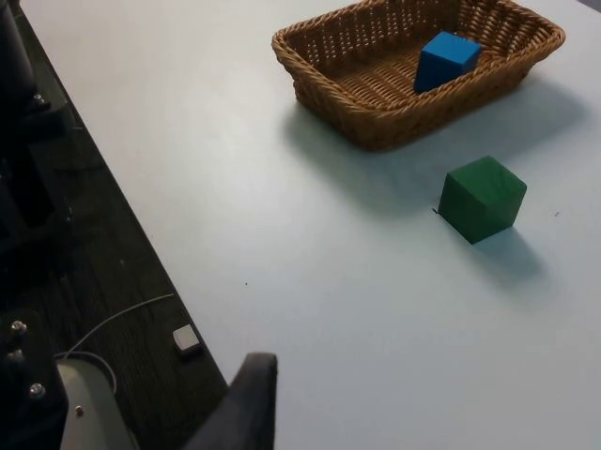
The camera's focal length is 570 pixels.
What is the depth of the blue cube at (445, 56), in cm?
60.6
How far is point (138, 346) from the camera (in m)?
1.39
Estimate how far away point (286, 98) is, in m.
0.67
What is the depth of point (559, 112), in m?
0.66
